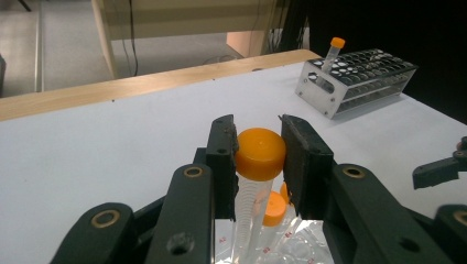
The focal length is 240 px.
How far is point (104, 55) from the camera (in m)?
1.859
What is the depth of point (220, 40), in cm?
252.1
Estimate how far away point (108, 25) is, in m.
1.357
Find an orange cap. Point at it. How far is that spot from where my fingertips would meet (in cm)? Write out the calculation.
Where the fingertips would meet: pixel (254, 136), depth ≈ 11.2 cm
Orange cap: pixel (274, 213), depth ≈ 14.8 cm
Ahead = object depth − fingertip depth = 14.8 − 11.2 = 3.6 cm
Right of the fingertips ≈ 1.6 cm
Down from the fingertips ≈ 4.9 cm
Distance = √(ahead² + right² + down²) = √(3.6² + 1.6² + 4.9²) = 6.3 cm
